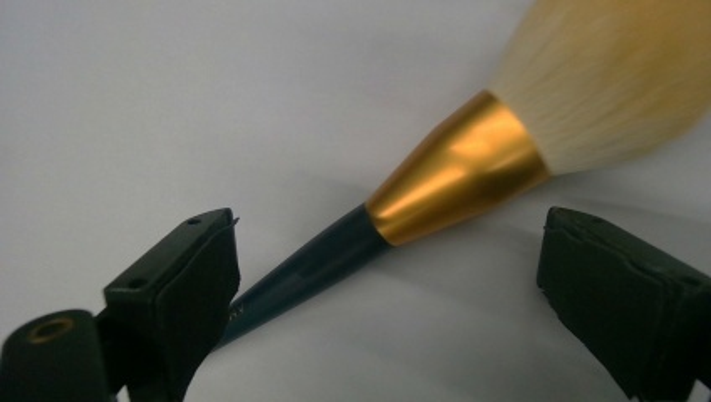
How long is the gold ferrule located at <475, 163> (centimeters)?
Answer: 4.7 centimeters
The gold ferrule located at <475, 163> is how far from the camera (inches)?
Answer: 3.8 inches
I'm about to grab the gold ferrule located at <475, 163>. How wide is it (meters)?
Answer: 0.026 meters
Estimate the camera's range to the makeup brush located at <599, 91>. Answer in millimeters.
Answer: 84 millimeters
